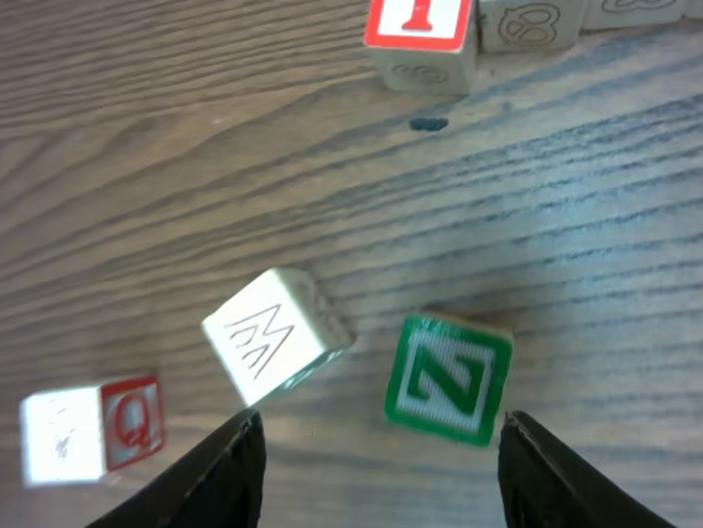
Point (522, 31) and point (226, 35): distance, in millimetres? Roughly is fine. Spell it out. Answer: One hundred fifteen millimetres
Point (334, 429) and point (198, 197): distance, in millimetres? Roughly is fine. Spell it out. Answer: One hundred two millimetres
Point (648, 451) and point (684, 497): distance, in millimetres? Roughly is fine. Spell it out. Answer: Sixteen millimetres
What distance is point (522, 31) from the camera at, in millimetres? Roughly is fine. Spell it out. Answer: One hundred forty-two millimetres
